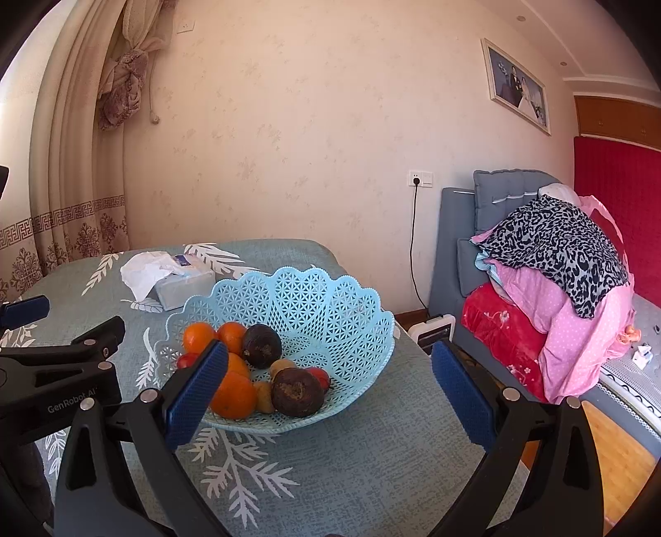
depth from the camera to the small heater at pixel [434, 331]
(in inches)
47.2 in.
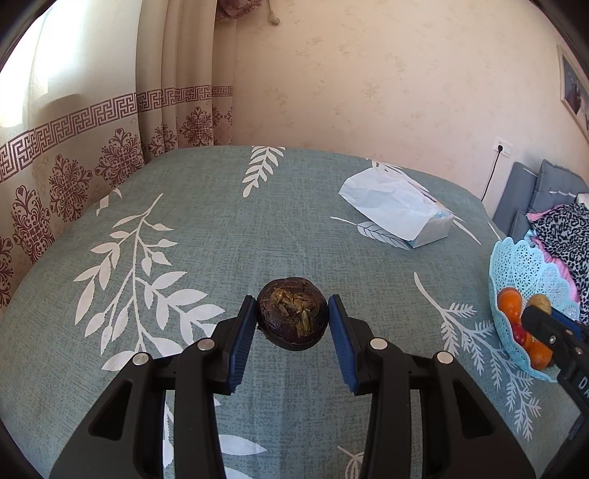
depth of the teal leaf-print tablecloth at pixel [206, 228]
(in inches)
10.3 in.
